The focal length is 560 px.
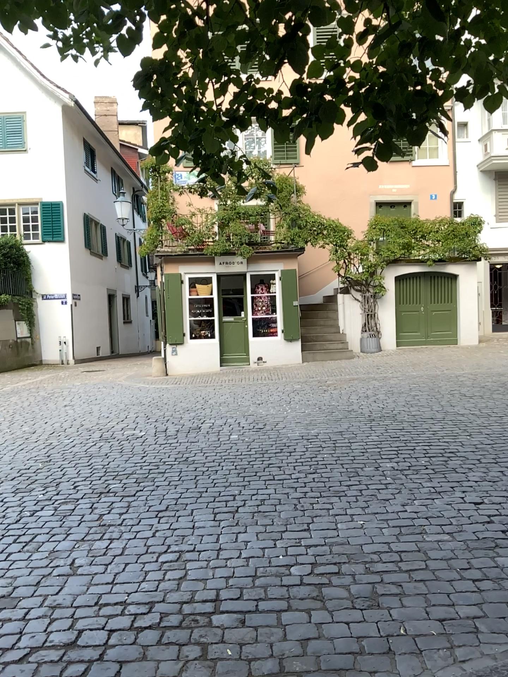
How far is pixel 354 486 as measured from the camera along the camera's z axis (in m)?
4.60

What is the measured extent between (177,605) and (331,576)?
88cm

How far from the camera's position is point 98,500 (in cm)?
468

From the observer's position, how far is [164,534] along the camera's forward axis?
3.90 m

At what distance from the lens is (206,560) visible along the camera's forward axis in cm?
348

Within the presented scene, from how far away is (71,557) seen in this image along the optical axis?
3607mm

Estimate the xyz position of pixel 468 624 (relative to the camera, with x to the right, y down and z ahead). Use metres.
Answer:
(1.01, 1.36, 2.67)

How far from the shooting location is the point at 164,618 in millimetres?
2848

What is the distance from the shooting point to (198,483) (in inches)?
194

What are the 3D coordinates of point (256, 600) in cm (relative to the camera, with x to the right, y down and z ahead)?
(1, 140, 300)

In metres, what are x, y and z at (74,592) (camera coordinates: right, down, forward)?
(-1.01, 1.43, 3.16)

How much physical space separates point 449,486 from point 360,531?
107cm

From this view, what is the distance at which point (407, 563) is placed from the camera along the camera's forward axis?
3.31m

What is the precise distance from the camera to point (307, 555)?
11.5ft
